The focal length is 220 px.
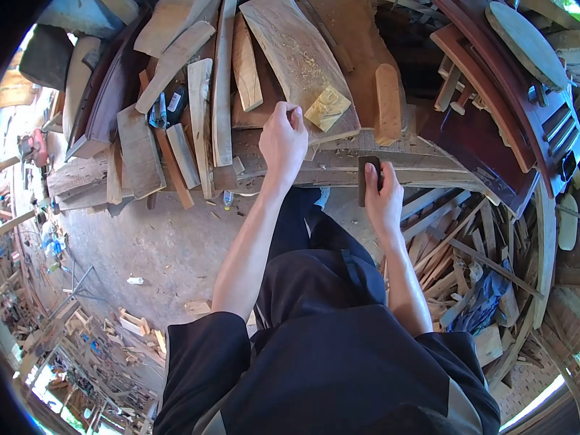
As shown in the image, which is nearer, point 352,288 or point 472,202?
point 352,288

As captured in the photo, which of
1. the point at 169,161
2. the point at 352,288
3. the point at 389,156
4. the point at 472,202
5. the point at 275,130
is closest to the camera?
the point at 275,130

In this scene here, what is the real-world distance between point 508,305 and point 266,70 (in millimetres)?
2106

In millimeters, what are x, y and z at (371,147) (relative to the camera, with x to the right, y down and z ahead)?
(205, -182, 523)

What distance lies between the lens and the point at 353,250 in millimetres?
569

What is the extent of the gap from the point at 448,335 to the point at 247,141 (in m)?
0.64

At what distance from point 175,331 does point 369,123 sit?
0.57m

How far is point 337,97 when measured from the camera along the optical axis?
0.39 m

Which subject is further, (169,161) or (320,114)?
(169,161)

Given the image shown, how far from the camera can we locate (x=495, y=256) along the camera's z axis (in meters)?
1.16

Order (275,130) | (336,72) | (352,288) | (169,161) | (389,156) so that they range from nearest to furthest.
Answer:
(275,130), (336,72), (352,288), (169,161), (389,156)

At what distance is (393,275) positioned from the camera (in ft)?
1.27

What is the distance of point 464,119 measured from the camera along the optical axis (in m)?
0.41

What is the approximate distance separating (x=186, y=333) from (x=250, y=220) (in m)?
0.21

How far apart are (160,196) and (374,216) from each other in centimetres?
160.2

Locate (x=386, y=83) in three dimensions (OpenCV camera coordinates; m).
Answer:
(0.197, -0.290, 0.381)

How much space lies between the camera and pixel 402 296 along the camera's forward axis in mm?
373

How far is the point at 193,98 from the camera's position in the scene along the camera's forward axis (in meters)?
0.46

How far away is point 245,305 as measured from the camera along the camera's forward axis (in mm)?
368

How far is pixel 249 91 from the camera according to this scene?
1.446 ft

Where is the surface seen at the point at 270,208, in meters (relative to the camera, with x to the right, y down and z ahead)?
(-0.031, -0.014, 0.358)

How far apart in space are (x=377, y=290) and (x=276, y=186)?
1.115 ft

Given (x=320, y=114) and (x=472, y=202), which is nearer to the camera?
(x=320, y=114)
